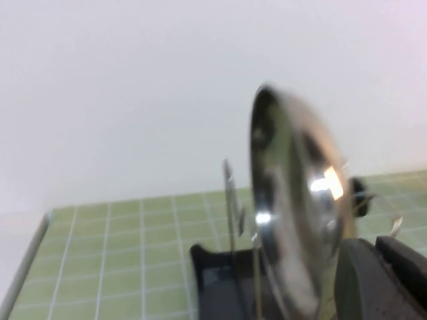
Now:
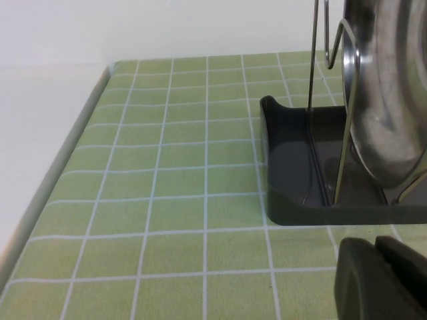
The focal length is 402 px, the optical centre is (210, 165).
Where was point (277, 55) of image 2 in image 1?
[204, 195]
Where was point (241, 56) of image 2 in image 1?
[172, 197]
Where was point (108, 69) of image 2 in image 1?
[46, 217]
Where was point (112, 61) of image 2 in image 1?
[50, 208]
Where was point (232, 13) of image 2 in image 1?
[161, 163]
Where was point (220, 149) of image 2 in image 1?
[156, 298]
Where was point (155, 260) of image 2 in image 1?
out of view
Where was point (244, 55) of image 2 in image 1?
[174, 197]
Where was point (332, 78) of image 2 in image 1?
[251, 216]
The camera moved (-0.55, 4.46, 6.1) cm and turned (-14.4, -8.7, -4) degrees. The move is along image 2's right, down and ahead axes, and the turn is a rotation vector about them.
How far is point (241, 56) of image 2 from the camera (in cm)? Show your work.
In image 1: (172, 197)
Lens distortion: small
Corrected for the turn = (172, 197) rotated by (14.4, 8.7, 4) degrees = (235, 95)
Disparity in y = 95 - 56 = 39 px
Pixels from centre = 95 - 165 = -70 px
Depth = (focal length * move down - pixels from centre * move ahead) / disparity = (402 * 4.46 - (-70) * 6.1) / 39 = (1792.92 - (-427)) / 39 = 2219.92 / 39 = 56.9 cm
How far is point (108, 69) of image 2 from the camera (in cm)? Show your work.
In image 1: (46, 217)
Lens distortion: small
Corrected for the turn = (46, 217) rotated by (14.4, 8.7, 4) degrees = (114, 106)
Disparity in y = 106 - 69 = 37 px
Pixels from centre = 106 - 165 = -59 px
Depth = (focal length * move down - pixels from centre * move ahead) / disparity = (402 * 4.46 - (-59) * 6.1) / 37 = (1792.92 - (-359.9)) / 37 = 2152.82 / 37 = 58.2 cm
